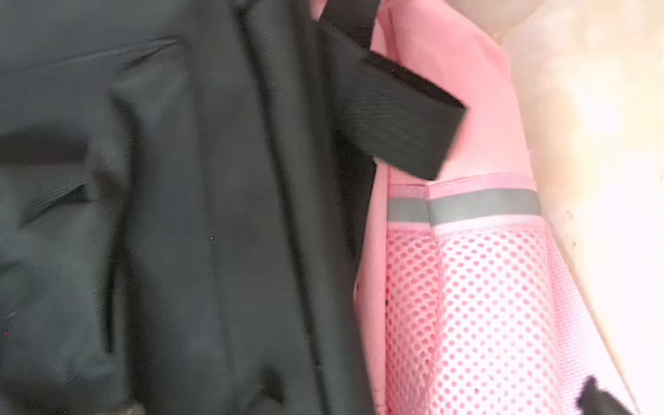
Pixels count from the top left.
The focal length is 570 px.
Q1. Depth reading at the spot at column 487, row 79? Give it in millimeters. Use a full sentence.
A1. From where the picture was taken, the spot at column 487, row 79 is about 213mm away.

Q2. Tell me how much more distant the spot at column 605, row 166 is than the spot at column 278, row 75. Give it in millimeters. Use a full sentence.
A2. Along the viewing axis, the spot at column 605, row 166 lies beyond the spot at column 278, row 75 by 50mm.

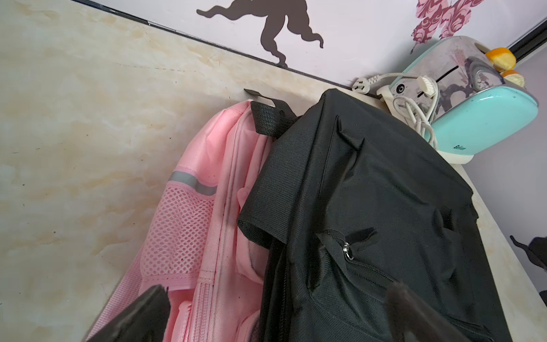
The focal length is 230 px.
Q3. Depth reading at the spot at column 57, row 328? Give it in millimeters. Use a full sentence.
A3. From where the picture was taken, the spot at column 57, row 328 is about 165mm away.

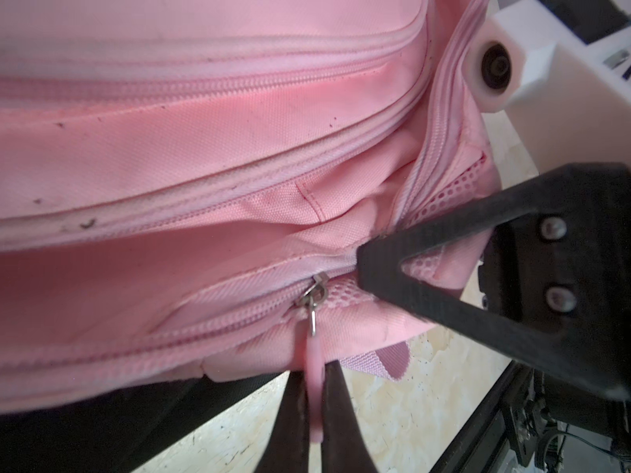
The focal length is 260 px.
Q4. Depth reading at the spot at column 592, row 265? Give it in millimeters. Use a full sentence.
A4. From where the picture was taken, the spot at column 592, row 265 is about 79mm away.

